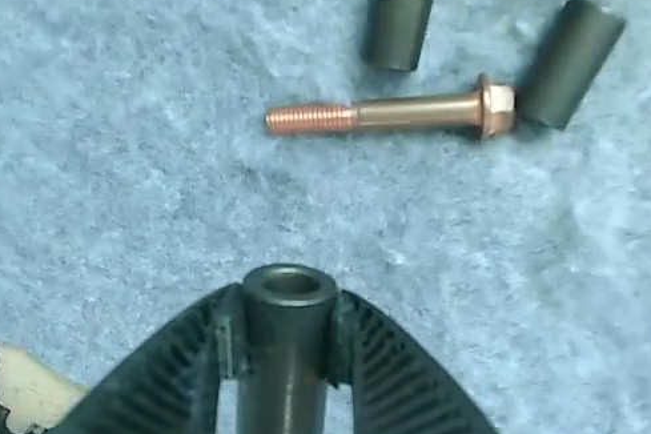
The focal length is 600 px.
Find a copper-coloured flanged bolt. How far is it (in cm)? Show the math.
Position in the image: (389, 113)
Endpoints: (294, 134), (514, 104)
Size in pixels = √((514 − 294)² + (134 − 104)²) = 222 px
Physical size ≈ 6.7 cm
Distance = focal length × physical size / size in pixels = 600 × 6.7 / 222 = 18.1 cm
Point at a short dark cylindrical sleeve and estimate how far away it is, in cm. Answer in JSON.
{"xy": [284, 393], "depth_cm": 11.7}
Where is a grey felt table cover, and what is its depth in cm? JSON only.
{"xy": [51, 73], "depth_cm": 19.5}
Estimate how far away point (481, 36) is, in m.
0.18
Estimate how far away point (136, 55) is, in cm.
19.2
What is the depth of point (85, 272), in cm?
21.4
